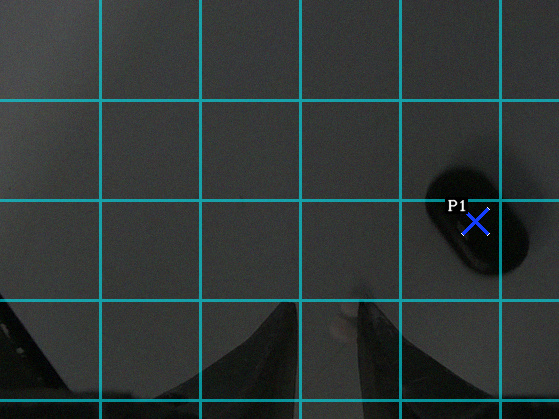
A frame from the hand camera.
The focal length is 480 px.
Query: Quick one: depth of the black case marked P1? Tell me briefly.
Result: The black case marked P1 is at a depth of 10.0 in.
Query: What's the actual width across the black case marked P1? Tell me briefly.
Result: Side to side, the width of the black case marked P1 is about 1.5 in.
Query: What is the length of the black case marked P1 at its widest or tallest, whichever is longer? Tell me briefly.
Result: Physically, the black case marked P1 is about 2.6 in in length.
